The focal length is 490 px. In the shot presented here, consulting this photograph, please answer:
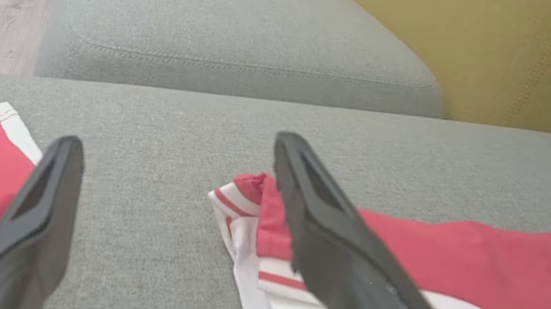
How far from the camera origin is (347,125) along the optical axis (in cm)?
44.9

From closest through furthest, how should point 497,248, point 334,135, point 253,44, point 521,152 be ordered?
point 497,248
point 334,135
point 521,152
point 253,44

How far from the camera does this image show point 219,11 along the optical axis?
0.650 meters

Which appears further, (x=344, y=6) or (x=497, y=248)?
(x=344, y=6)

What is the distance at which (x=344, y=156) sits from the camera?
38.7cm

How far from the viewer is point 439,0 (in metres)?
0.819

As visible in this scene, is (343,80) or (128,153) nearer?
(128,153)

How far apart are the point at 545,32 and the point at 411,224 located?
0.494 metres

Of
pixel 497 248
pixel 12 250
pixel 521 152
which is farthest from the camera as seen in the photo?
pixel 521 152

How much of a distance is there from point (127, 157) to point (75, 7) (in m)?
0.389

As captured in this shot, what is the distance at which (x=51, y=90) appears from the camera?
1.208 ft

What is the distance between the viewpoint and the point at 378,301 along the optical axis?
7.3 centimetres

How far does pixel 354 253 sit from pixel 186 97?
359 millimetres

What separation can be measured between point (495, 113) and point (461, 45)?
115 millimetres

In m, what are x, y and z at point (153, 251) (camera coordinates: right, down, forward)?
(-0.063, 0.051, 0.250)

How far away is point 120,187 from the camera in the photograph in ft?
0.924

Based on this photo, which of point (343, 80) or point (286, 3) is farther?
point (286, 3)

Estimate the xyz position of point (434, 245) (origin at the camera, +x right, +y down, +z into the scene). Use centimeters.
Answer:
(7.9, 4.6, 27.5)

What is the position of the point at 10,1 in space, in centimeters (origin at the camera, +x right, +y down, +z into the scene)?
(-80.5, -46.9, 133.8)

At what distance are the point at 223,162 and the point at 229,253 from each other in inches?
3.28

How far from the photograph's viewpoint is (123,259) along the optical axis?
24.0cm

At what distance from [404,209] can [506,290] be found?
86mm

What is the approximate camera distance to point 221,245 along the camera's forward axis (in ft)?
0.879
